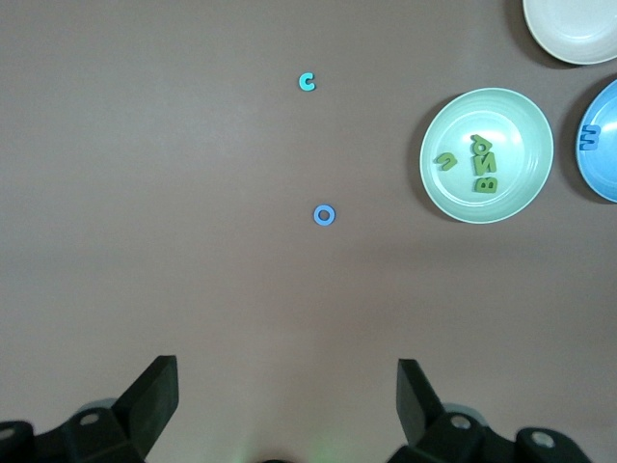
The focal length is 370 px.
Of the surface at (28, 350) and the empty cream plate at (575, 30), which sits deeper in the scene? The surface at (28, 350).
Estimate the true distance between the empty cream plate at (575, 30) and the green plate at (510, 184). Around 23.0cm.
Depth check: is the surface at (164, 443) in front of the green plate at (510, 184) from the camera's point of view? Nope.
Estimate the camera's range to the surface at (493, 135). Around 56.6cm.
In the actual world, the surface at (493, 135) is how far from the surface at (340, 60)? Around 25.7cm.
What's the depth to the surface at (25, 135)? Around 57.8cm.
Tell me the distance from the viewpoint to the surface at (561, 233). Around 60.2cm.
Check whether the distance from the camera to the surface at (145, 202) is below 48cm. Nope.
